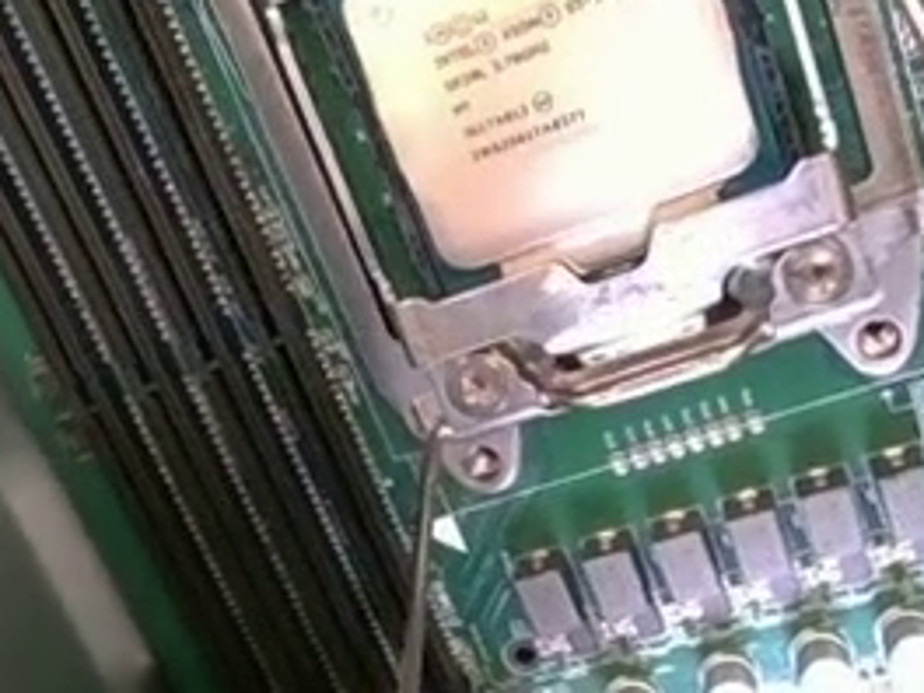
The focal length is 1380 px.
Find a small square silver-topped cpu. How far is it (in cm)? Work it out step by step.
Pixel: (544, 40)
Endpoints: (384, 125), (723, 3)
Apparent span = √((723 − 384)² + (125 − 3)²) = 360 px
True span ≈ 4.3 cm
Distance from the camera = focal length × true span ÷ apparent span = 1380 × 4.3 ÷ 360 = 16.5 cm
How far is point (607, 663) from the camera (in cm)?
20.8
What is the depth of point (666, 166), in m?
0.168
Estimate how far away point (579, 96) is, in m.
0.166
